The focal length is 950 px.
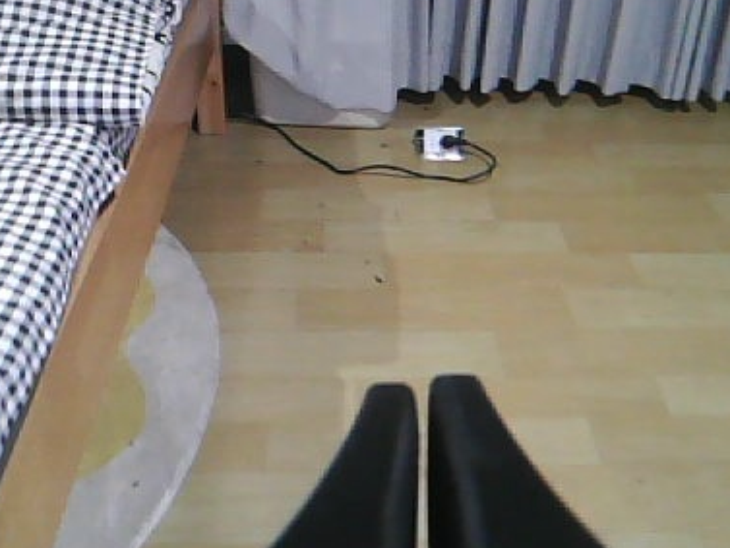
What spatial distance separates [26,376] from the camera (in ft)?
2.72

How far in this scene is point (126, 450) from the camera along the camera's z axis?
1.30m

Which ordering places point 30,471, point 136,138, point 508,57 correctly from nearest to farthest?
point 30,471, point 136,138, point 508,57

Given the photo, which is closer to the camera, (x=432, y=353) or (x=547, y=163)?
(x=432, y=353)

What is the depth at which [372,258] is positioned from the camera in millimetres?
1857

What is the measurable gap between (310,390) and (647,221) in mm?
947

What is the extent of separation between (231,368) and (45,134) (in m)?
0.46

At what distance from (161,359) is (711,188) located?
132.7 centimetres

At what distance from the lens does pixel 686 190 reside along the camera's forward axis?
212.7 cm

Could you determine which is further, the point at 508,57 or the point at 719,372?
the point at 508,57

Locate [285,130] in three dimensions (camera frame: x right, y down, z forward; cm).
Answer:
(-19.3, -34.8, 232.5)

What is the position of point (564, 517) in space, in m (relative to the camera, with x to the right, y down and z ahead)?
(0.019, 0.023, 0.092)

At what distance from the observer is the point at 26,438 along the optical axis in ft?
2.78

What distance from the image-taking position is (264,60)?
84.95 inches

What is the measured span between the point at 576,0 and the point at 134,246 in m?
1.46

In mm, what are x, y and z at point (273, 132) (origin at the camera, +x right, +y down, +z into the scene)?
(-220, -341, 2312)

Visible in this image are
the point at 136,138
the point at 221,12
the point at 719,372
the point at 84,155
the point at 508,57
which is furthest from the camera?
the point at 508,57

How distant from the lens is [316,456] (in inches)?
51.18

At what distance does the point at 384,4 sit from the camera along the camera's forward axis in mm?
2173

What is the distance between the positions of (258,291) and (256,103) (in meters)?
0.71

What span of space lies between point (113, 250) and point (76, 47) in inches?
10.55

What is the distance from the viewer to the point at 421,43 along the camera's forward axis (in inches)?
93.15
